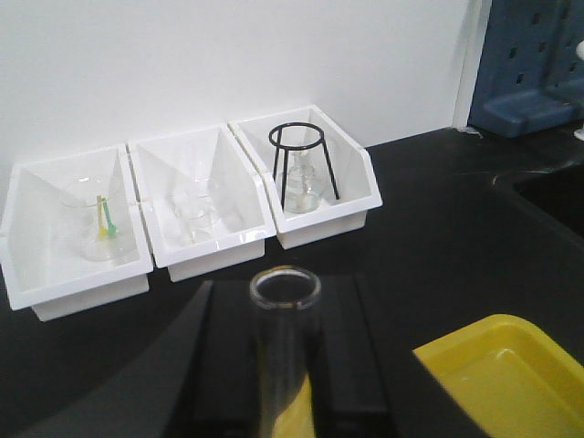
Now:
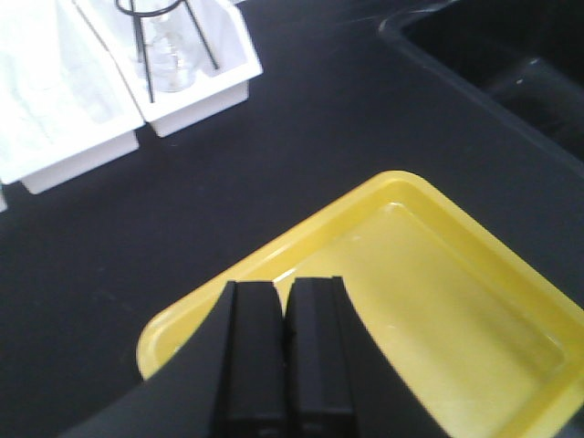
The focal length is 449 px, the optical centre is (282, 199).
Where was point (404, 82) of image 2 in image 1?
[517, 233]
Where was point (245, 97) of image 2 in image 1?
[362, 225]
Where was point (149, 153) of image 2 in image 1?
[271, 262]
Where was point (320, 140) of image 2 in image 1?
[431, 274]
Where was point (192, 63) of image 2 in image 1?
[319, 191]
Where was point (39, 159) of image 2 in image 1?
[188, 251]
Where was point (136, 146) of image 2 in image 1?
[263, 253]
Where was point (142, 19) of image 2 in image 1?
[288, 152]
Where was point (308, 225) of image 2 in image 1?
[418, 353]
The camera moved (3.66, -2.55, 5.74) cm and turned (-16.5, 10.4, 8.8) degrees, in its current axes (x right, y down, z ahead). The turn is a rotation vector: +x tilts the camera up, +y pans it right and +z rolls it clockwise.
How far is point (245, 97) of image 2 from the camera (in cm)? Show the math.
Match in image 1: (362, 225)
Lens distortion: small
Corrected for the turn = (362, 225) rotated by (16.5, -10.4, -8.8) degrees = (273, 88)
Shift in x = 273 - 245 = 28 px
Pixels from centre = 273 - 282 = -9 px
Depth = (focal length · move right - pixels from centre · move ahead) / shift = (449 · 3.66 - (-9) · 5.74) / 28 = (1643.34 - (-51.66)) / 28 = 1695 / 28 = 60.5 cm
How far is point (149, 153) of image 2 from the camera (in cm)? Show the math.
Match in image 1: (271, 262)
Lens distortion: small
Corrected for the turn = (271, 262) rotated by (16.5, -10.4, -8.8) degrees = (188, 139)
Shift in x = 188 - 149 = 39 px
Pixels from centre = 188 - 282 = -94 px
Depth = (focal length · move right - pixels from centre · move ahead) / shift = (449 · 3.66 - (-94) · 5.74) / 39 = (1643.34 - (-539.56)) / 39 = 2182.9 / 39 = 56.0 cm
